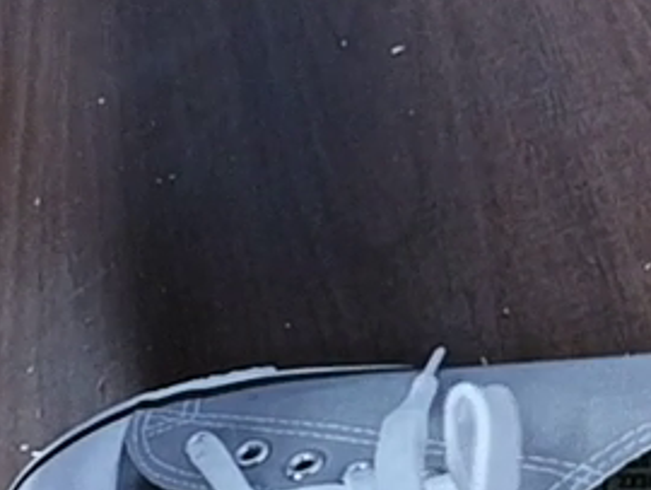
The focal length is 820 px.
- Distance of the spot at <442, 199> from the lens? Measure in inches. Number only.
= 10.2
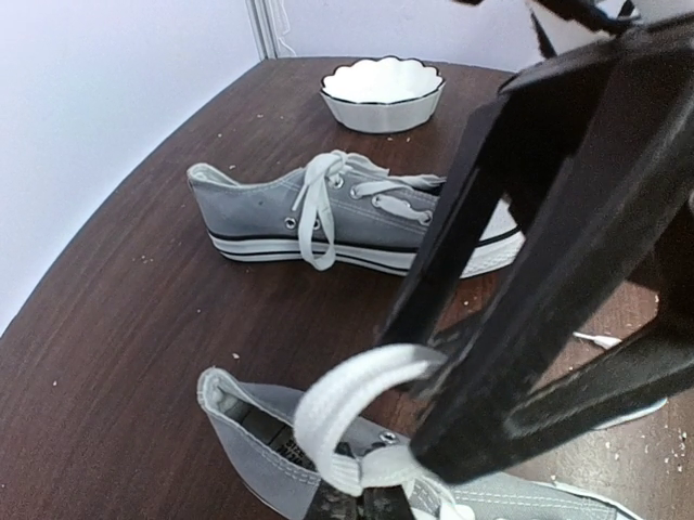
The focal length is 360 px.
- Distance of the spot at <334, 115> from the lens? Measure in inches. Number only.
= 16.3
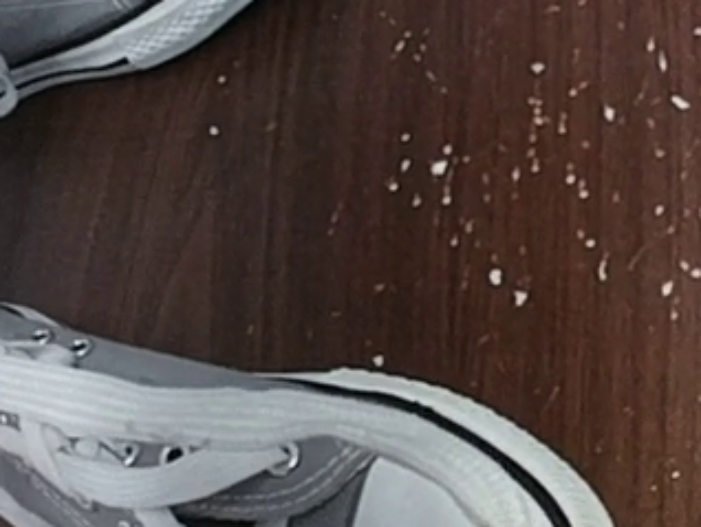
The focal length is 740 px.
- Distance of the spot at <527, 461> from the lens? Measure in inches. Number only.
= 6.2
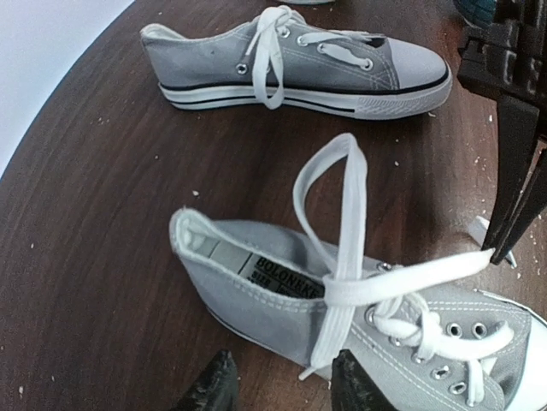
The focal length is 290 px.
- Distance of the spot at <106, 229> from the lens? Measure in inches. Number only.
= 8.0
